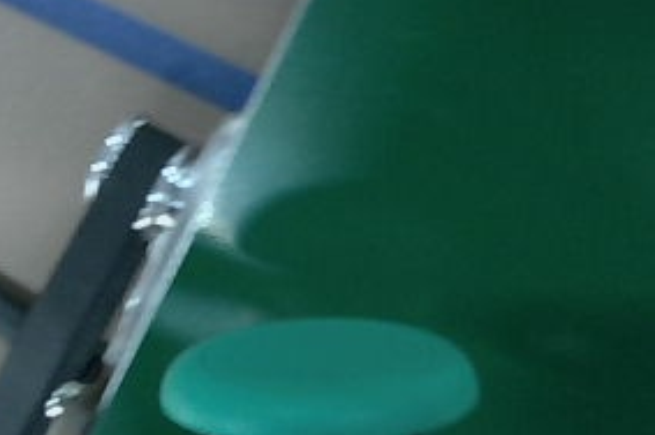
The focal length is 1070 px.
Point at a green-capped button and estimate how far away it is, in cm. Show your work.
Position in the image: (304, 394)
Edge pixels: (163, 396), (477, 396)
Size in pixels = 477 − 163 = 314 px
True size ≈ 4.2 cm
Distance = focal length × true size / size in pixels = 1070 × 4.2 / 314 = 14.3 cm
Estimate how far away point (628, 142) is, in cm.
15.8
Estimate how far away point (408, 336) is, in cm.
15.2
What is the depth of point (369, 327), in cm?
15.6
